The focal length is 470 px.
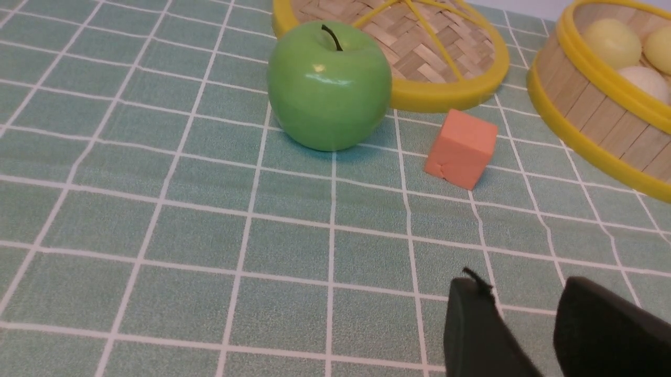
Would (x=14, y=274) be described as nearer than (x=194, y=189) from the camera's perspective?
Yes

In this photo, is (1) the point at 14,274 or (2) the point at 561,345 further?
(1) the point at 14,274

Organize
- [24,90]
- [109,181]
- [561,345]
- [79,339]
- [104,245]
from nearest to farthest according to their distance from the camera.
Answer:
[561,345] < [79,339] < [104,245] < [109,181] < [24,90]

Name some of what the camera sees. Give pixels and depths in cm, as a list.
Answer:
- basket (592, 121): 37.3 cm

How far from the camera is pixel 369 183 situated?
0.310 m

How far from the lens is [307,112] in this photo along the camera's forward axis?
0.931 ft

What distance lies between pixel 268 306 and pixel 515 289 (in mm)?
145

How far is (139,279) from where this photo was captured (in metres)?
0.226

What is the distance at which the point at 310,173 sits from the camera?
0.993ft

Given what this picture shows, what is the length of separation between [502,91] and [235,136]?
0.839ft

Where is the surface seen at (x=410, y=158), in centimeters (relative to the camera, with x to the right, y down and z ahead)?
(5.1, -2.5, 33.7)

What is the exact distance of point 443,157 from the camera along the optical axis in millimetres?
319

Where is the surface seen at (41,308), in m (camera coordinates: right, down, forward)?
(-0.128, 0.049, 0.205)

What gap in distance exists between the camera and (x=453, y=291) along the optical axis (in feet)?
0.356

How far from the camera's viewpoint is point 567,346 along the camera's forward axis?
107 millimetres

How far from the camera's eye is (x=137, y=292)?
221 mm

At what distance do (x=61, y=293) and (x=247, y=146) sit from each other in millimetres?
136

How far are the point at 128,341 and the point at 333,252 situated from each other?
0.110m
